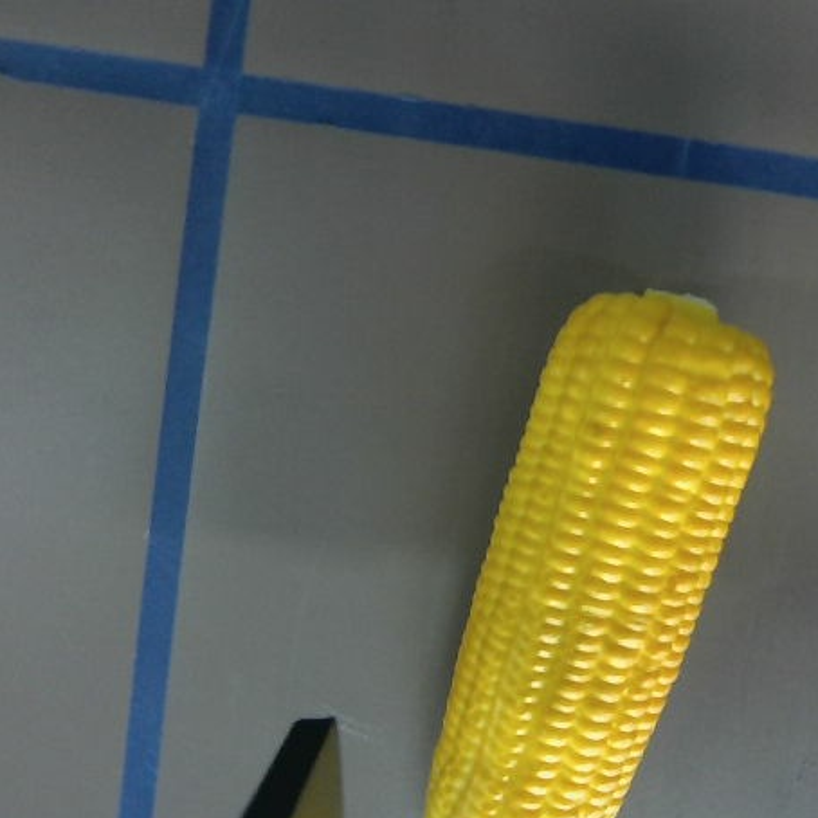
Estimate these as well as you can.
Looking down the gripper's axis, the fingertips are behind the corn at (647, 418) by 0.9 centimetres.
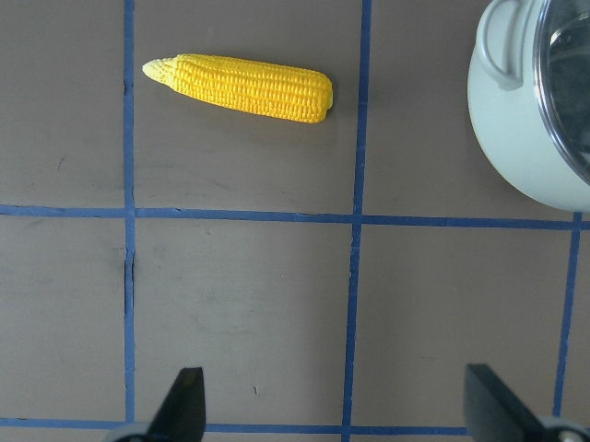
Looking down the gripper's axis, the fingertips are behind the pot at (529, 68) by 17.7 centimetres.
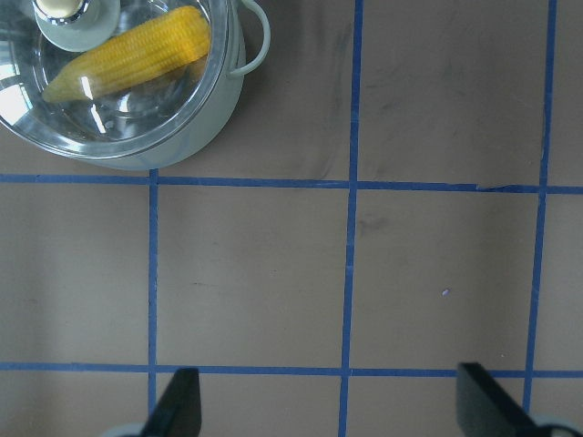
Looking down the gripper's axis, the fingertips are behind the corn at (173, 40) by 27.2 centimetres.
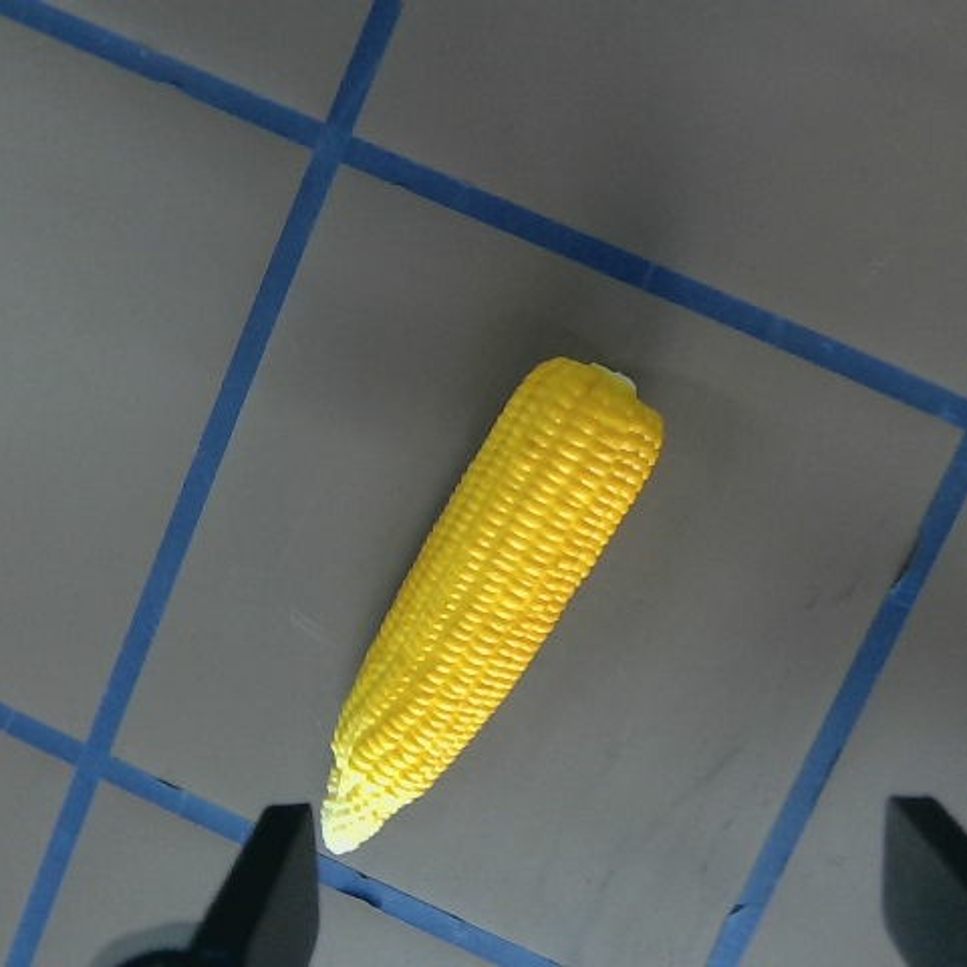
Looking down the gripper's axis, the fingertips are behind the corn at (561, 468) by 11.8 centimetres.
